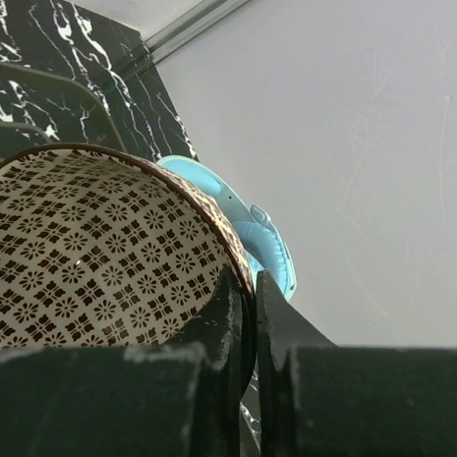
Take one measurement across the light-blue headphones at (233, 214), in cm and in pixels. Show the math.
True size ≈ 18.8 cm
Opposite edges: (188, 158), (294, 289)
Size in the image = sqrt((294 - 188)^2 + (289 - 158)^2) = 169 px
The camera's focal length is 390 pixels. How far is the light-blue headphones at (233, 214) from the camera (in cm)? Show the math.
Distance = focal length * true size / size in the image = 390 * 18.8 / 169 = 43.4 cm
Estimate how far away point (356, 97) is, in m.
0.523
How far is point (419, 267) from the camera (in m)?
0.548
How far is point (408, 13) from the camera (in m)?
0.481
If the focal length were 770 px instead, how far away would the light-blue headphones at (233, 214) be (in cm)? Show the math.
Distance = focal length * true size / size in the image = 770 * 18.8 / 169 = 85.7 cm
